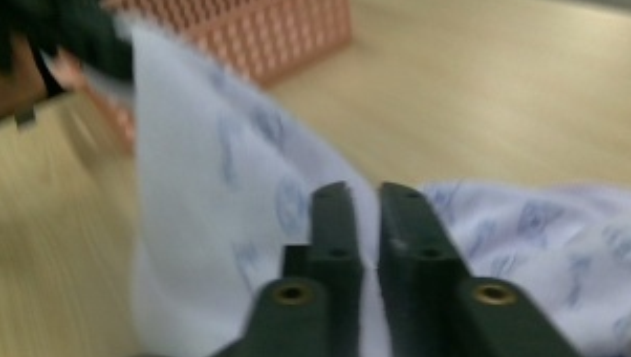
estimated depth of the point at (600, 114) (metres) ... 0.337
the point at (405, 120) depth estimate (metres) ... 0.379
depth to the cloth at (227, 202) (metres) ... 0.173
